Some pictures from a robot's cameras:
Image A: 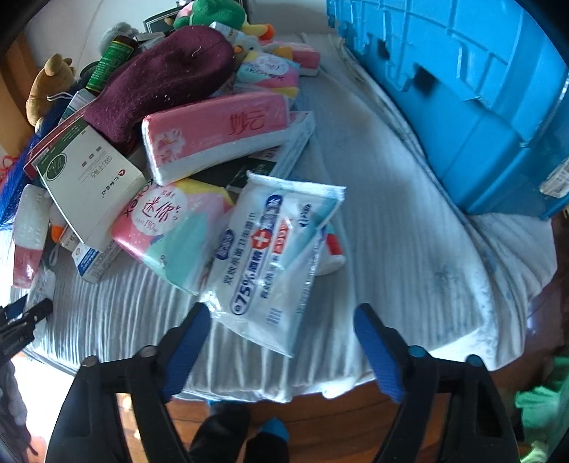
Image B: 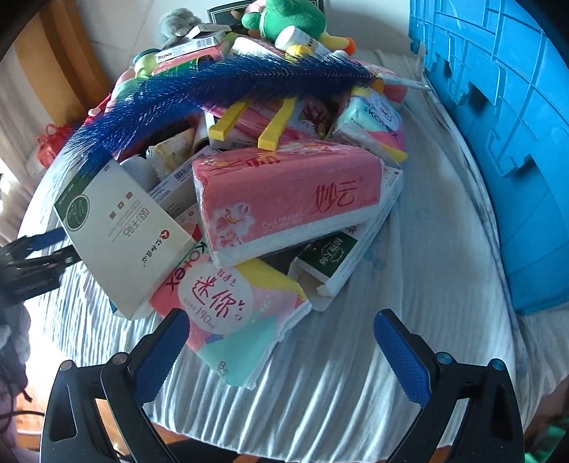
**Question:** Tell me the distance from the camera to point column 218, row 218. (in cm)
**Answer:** 10.2 cm.

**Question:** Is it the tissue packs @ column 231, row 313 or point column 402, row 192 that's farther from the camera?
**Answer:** Point column 402, row 192.

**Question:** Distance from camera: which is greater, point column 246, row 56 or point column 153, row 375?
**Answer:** Point column 246, row 56.

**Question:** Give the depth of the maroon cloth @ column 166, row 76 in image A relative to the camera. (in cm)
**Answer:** 15.2 cm.

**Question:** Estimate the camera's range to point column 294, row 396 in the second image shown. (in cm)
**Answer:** 12.2 cm.

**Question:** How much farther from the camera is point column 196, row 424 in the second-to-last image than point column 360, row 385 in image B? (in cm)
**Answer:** 45.1 cm.

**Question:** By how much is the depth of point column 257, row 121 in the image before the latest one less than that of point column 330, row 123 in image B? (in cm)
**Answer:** 6.6 cm.

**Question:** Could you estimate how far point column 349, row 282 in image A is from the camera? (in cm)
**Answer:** 14.9 cm.

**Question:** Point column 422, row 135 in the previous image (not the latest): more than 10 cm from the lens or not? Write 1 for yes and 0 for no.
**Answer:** 1

